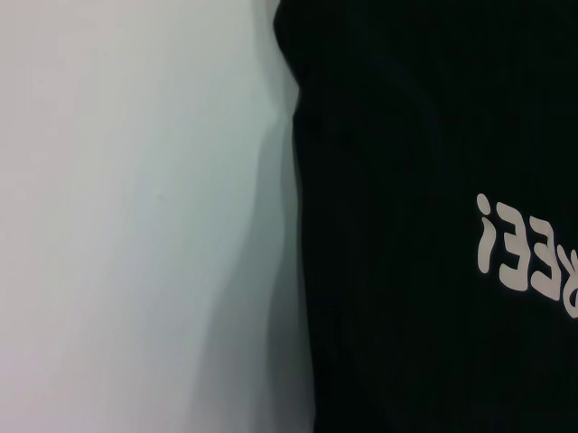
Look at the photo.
the spot at pixel [270, 68] camera depth (cm) = 24
the spot at pixel [93, 292] camera depth (cm) = 17
the spot at pixel [374, 104] camera depth (cm) = 26
the spot at pixel [209, 338] camera depth (cm) = 19
the spot at pixel [79, 99] camera depth (cm) = 18
the spot at pixel [306, 157] camera depth (cm) = 23
